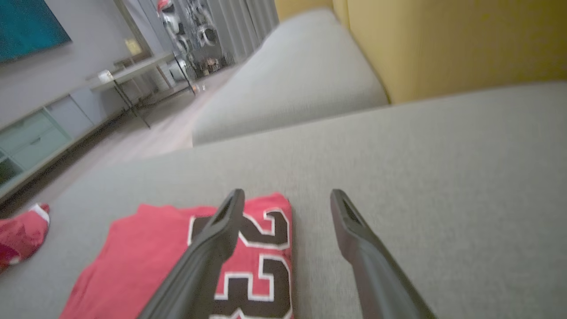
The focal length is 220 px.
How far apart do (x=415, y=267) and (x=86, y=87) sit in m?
2.796

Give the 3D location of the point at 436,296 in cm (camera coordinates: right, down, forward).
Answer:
(10.5, 8.2, 14.7)

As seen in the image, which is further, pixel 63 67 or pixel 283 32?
pixel 63 67

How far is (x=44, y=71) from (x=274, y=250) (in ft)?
9.826

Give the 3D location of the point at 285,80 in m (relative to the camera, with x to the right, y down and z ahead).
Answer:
(0.005, -0.288, 0.652)

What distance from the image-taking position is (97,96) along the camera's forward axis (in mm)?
2061

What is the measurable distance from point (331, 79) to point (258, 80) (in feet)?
0.834

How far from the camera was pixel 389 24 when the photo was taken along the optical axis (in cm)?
44.3

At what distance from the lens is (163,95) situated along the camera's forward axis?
2813 mm

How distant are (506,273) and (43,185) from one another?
2620 mm

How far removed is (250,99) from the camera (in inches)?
25.26

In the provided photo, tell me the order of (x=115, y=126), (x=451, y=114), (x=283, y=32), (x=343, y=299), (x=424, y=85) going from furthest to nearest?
1. (x=115, y=126)
2. (x=283, y=32)
3. (x=424, y=85)
4. (x=451, y=114)
5. (x=343, y=299)

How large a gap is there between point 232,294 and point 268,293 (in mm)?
25

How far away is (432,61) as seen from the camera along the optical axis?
400mm

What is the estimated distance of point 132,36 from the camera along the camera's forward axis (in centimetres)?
282.8

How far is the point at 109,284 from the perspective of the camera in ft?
0.610

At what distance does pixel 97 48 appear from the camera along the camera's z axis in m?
2.412

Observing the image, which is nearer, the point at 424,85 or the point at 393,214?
the point at 393,214

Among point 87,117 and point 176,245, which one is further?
point 87,117

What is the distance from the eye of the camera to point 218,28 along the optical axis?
3.157 m

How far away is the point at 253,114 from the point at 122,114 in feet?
9.278

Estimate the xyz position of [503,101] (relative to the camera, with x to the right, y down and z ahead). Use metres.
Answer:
(0.313, -0.108, 0.299)

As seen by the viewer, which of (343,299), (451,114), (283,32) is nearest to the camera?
(343,299)
